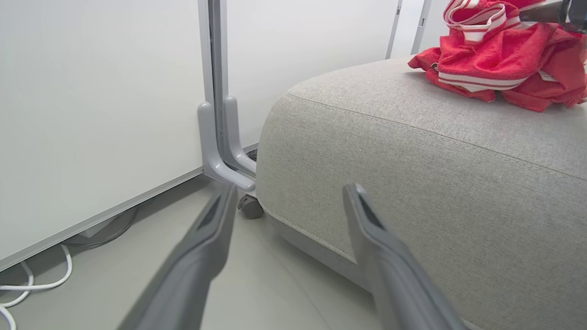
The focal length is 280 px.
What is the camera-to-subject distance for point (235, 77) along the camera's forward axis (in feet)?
2.326

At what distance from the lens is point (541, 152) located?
0.896 ft

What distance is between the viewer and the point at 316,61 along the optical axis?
0.959m

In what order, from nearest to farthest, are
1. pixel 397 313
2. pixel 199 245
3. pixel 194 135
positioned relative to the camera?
pixel 397 313 → pixel 199 245 → pixel 194 135

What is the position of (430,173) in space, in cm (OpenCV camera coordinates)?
(15.6, 0.9, 31.3)

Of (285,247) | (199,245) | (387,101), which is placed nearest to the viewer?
(199,245)

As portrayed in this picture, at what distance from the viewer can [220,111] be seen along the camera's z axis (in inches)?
28.21

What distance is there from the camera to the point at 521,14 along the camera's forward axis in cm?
32.8

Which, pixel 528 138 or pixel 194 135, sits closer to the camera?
pixel 528 138

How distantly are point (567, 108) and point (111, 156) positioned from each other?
2.355ft

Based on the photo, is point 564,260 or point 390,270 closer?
point 390,270

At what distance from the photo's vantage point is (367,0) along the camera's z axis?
3.502 feet

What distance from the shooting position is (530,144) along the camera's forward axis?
11.10 inches

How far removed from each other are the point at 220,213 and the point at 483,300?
36.2 centimetres

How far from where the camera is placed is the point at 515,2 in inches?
13.59

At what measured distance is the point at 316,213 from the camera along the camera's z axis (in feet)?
1.428

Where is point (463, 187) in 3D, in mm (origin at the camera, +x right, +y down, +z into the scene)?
(184, 24, 295)

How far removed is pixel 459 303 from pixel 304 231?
9.42 inches

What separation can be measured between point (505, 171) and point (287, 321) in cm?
38.3

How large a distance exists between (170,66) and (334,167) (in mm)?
398

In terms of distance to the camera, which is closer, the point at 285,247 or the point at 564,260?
the point at 564,260

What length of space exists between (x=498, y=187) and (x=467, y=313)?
0.170m

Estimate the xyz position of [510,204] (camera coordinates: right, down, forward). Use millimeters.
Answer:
(219, 39, 272)
